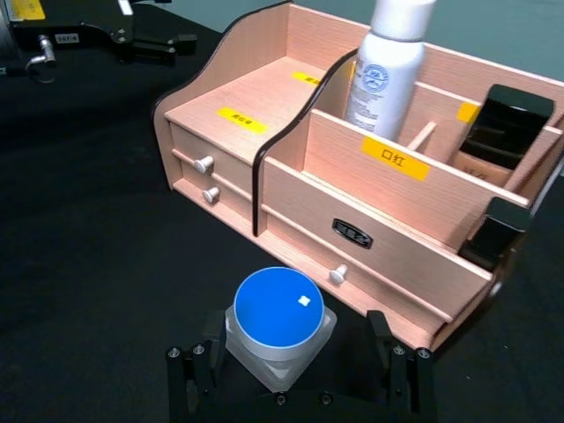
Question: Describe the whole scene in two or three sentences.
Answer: A light wooden desktop organizer with small drawers and yellow labels sits on a black surface, holding a white bottle and items with black caps. In front of it, an object with a round blue top is between the dark fingers of a gripper. Part of another mechanical device is visible in the upper left.

Question: Given 200 millimetres, is the surface at (112, 204) nearer the camera than that? (Y/N)
Answer: N

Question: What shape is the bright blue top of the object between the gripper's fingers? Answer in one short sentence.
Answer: The blue top is round.

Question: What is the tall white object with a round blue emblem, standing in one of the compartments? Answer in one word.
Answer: Bottle

